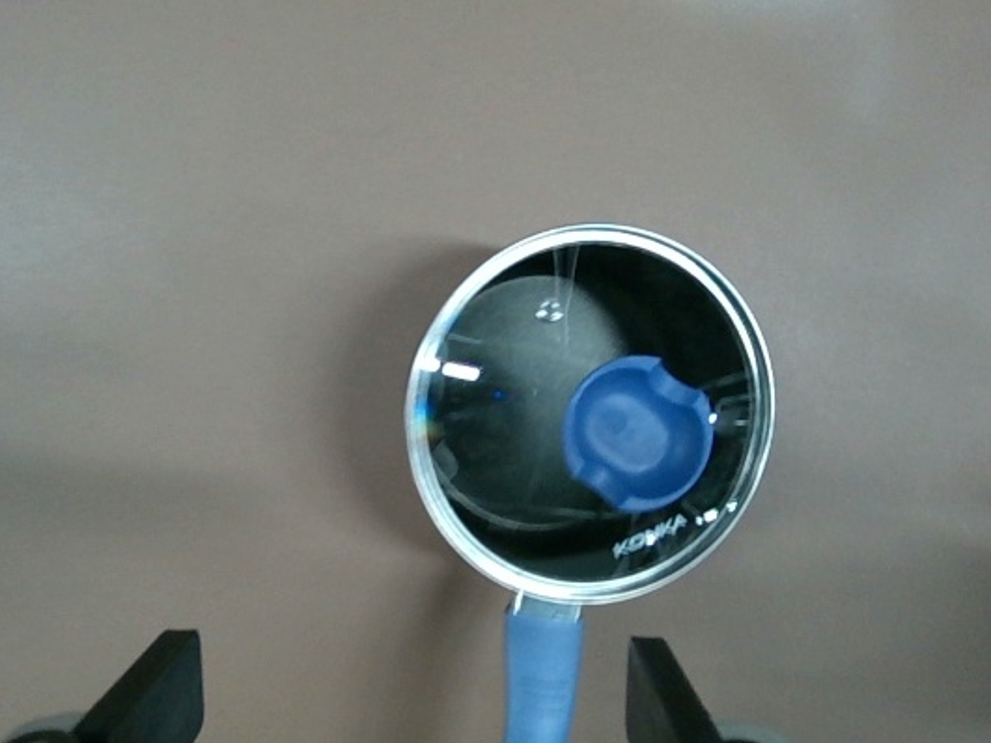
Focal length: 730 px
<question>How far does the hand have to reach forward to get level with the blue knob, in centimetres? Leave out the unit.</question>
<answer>12.4</answer>
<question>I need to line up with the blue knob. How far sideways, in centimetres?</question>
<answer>8.0 to the right</answer>
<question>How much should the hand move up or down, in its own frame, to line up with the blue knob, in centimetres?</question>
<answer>4.1 up</answer>
